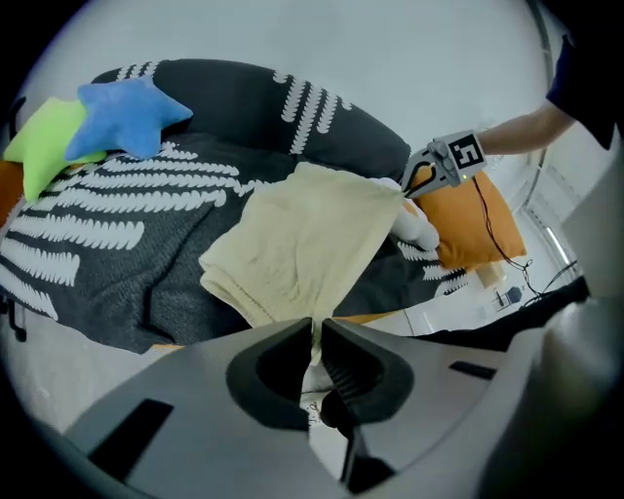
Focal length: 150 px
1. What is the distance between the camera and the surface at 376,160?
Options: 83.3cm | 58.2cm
58.2cm
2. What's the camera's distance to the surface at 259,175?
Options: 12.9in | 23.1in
12.9in
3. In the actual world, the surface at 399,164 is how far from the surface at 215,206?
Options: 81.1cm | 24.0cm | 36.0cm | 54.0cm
81.1cm
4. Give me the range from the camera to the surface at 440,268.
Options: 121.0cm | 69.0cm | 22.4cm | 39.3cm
39.3cm
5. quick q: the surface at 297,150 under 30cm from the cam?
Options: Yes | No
No
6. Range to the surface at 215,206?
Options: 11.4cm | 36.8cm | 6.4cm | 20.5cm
20.5cm
